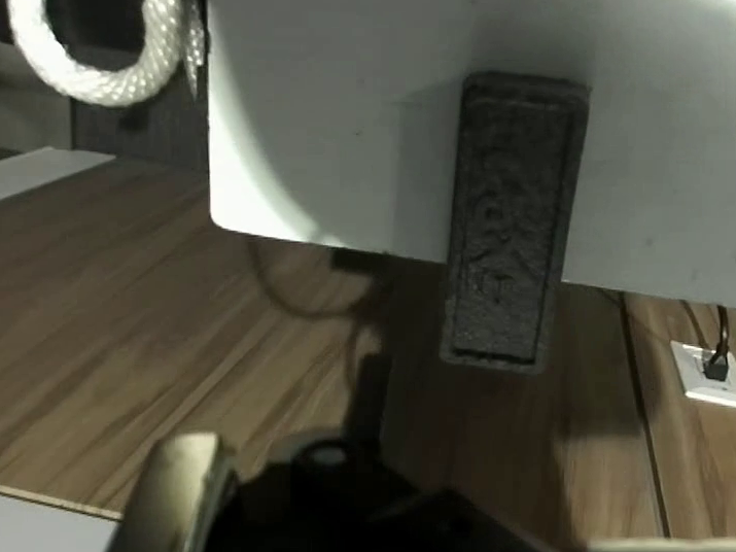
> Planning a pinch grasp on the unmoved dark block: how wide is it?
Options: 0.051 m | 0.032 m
0.051 m
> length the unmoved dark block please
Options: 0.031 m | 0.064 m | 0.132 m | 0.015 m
0.132 m
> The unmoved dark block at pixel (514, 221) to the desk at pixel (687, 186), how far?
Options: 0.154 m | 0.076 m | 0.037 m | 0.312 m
0.076 m
